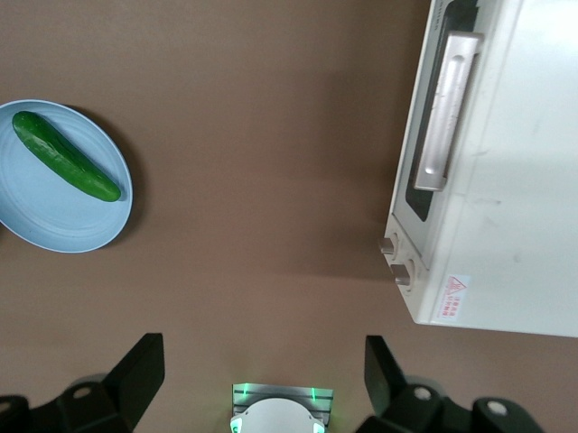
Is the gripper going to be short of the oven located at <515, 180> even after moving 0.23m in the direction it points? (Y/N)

N

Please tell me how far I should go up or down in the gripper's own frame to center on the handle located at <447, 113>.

The TCP, moving up or down in the gripper's frame to center on the handle located at <447, 113>, needs to go 12.3cm up.

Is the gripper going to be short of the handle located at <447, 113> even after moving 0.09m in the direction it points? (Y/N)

Y

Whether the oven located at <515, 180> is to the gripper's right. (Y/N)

Y

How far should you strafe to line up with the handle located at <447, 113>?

Measured left/right from the fingertips, the handle located at <447, 113> sits 14.1cm right.

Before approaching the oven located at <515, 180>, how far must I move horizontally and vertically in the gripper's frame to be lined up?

In gripper coordinates, pointing the fingers straight at the oven located at <515, 180> calls for a shift of 20.2cm right and 6.6cm up.

